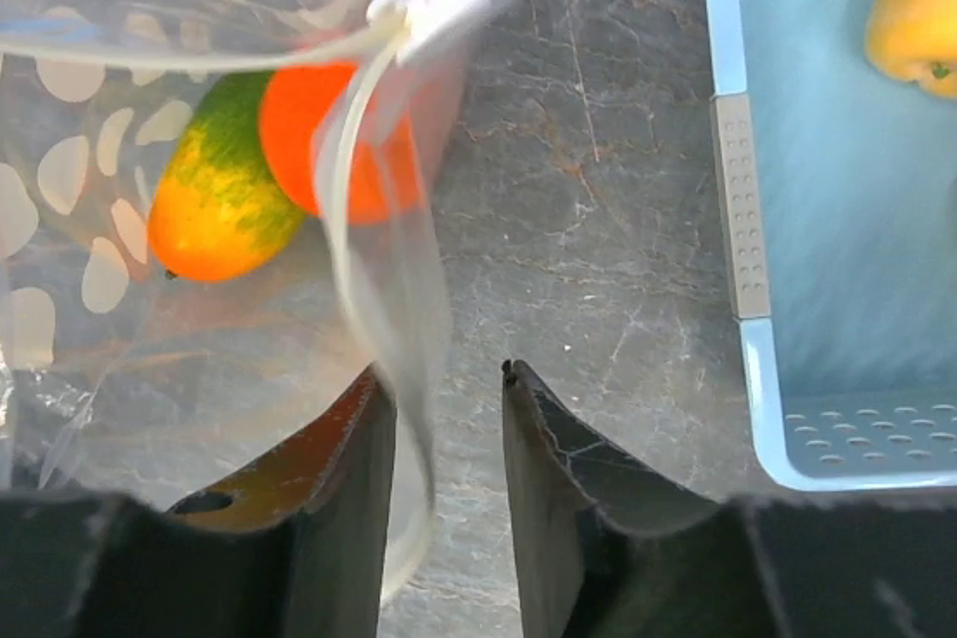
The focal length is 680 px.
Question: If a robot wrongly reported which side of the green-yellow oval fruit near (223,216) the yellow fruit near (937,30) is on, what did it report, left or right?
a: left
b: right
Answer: a

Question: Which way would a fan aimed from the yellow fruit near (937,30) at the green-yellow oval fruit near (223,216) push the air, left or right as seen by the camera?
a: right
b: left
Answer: b

